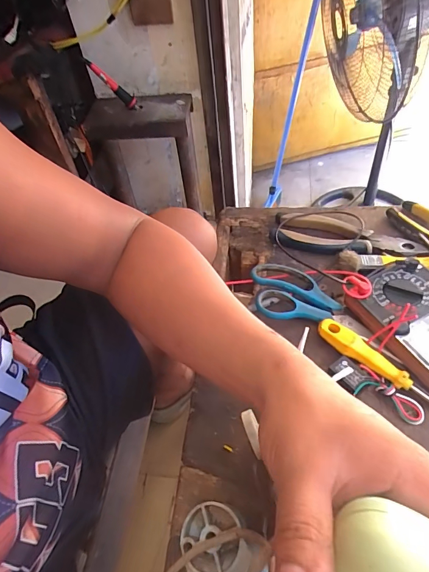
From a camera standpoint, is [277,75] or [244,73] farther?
[277,75]

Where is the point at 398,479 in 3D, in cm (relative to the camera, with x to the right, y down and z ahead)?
(8.4, 8.8, 17.3)

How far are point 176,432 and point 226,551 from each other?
0.59 metres

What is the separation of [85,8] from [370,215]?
879 millimetres

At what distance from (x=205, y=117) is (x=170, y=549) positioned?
1070mm

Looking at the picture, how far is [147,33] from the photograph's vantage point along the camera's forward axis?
3.099 ft

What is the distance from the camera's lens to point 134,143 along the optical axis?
47.23 inches

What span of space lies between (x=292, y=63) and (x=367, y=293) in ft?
4.79

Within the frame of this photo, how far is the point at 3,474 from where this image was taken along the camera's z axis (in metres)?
0.33

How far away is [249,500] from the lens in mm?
332

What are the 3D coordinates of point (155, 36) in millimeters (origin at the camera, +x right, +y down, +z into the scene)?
(-150, -627, 951)

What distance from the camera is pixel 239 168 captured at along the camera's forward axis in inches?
46.04

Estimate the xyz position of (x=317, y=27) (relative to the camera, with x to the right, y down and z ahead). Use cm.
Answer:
(41.2, -103.6, 151.7)

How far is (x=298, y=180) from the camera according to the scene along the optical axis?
1786mm

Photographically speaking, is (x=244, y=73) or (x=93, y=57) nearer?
(x=93, y=57)

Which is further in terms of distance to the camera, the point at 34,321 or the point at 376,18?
the point at 376,18

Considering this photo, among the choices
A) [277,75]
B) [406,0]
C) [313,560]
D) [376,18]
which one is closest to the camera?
[313,560]

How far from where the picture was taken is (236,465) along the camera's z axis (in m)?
0.35

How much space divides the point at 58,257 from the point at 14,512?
0.22m

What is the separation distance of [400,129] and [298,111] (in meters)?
0.48

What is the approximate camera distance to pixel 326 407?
200 millimetres

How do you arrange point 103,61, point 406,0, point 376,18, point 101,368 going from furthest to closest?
point 103,61 > point 376,18 > point 406,0 > point 101,368

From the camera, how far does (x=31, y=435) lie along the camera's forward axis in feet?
1.21
